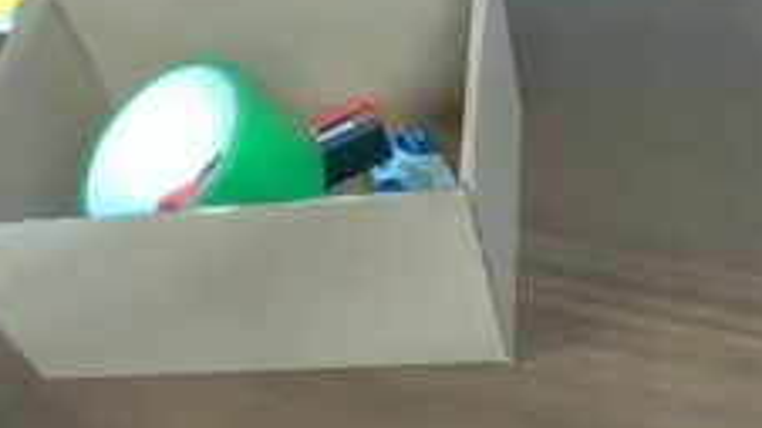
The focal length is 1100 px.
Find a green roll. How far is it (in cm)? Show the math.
Position in the image: (197, 126)
Endpoints: (97, 144), (302, 127)
Size in the image = sqrt((302 - 97)**2 + (144 - 127)**2) = 206 px
Actual size ~ 8.0 cm
Distance from the camera = focal length * actual size / size in the image = 1100 * 8.0 / 206 = 42.7 cm
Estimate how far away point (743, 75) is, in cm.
49.2
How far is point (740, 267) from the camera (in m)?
0.42
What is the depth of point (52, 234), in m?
0.37
